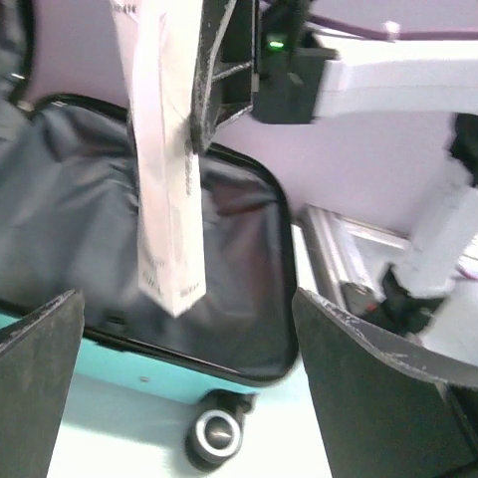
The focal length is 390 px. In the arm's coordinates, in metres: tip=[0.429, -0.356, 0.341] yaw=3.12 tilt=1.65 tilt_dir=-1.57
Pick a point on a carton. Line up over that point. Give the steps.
Carton: at (163, 169)
Spot straight below the gripper: below the image
Offset right in the image ≈ -0.016 m
Offset up in the image ≈ 0.047 m
Image right, in the arm's axes = (cos(yaw), sin(yaw)) = (cos(3.12), sin(3.12)) = (-1.000, 0.022)
Image up, in the arm's axes = (-sin(yaw), cos(yaw)) = (-0.022, -1.000)
Move = offset right × image right + offset up × image up = -0.016 × (-1.000, 0.022) + 0.047 × (-0.022, -1.000) = (0.015, -0.047) m
New position = tip + move = (0.429, -0.356) + (0.015, -0.047) = (0.444, -0.403) m
Distance to move = √(0.015² + (-0.047)²) = 0.049 m
Lined up already (within 0.02 m)? 0.049 ≥ 0.02, so no
